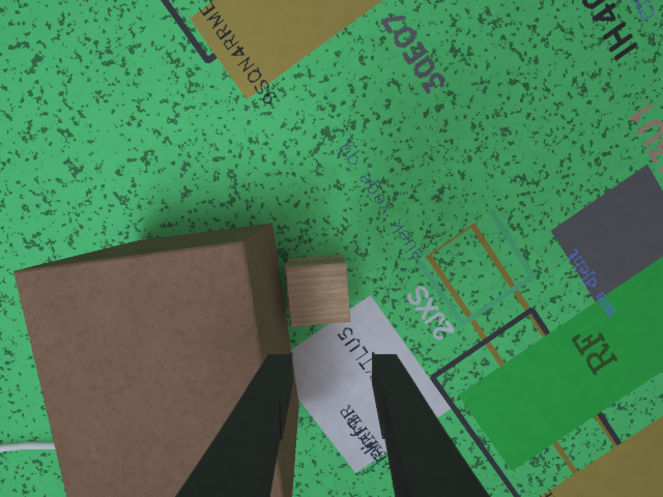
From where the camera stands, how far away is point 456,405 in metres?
0.255

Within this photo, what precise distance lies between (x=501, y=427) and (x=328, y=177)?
19.2 centimetres

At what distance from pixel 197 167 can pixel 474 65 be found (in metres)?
0.168

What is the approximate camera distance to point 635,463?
265mm

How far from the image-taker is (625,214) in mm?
243

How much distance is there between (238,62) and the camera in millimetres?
223

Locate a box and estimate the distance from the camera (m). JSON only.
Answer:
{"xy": [154, 355], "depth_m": 0.142}

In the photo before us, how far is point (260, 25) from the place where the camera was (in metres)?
0.221

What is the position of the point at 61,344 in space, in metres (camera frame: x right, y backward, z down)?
(-0.094, -0.140, 0.033)

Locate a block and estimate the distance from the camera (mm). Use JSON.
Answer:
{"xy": [317, 290], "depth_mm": 209}

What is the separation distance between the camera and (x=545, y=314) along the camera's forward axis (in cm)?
24.9

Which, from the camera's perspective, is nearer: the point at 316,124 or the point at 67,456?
the point at 67,456

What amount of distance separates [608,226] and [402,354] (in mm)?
147

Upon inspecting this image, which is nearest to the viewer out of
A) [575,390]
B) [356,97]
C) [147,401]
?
[147,401]

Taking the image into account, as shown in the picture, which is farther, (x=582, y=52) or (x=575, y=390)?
(x=575, y=390)

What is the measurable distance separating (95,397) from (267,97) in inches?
6.60

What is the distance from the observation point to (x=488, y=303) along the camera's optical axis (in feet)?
0.810

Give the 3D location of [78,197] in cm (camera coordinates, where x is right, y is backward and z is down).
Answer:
(-14.4, -22.9, -2.9)

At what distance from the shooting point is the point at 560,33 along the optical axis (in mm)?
228
